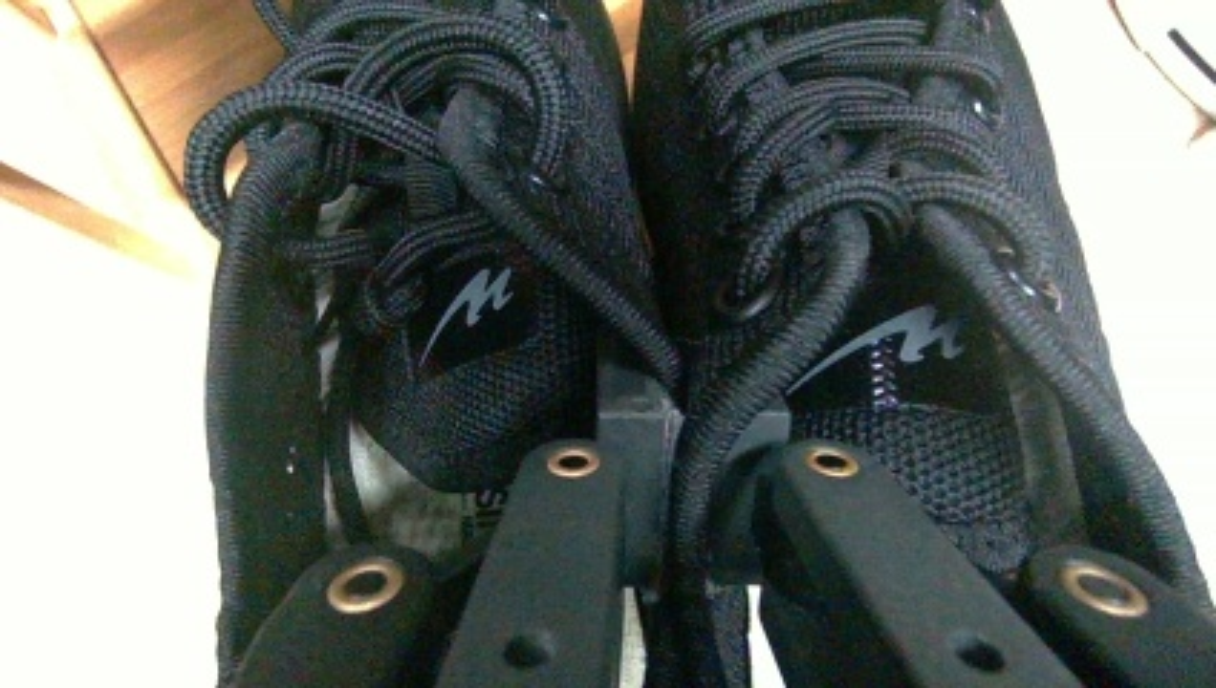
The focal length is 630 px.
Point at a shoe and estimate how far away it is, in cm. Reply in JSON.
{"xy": [431, 270], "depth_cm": 9.9}
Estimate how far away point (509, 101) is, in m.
0.095
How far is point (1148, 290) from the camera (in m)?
0.204
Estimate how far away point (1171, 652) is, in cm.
5.0
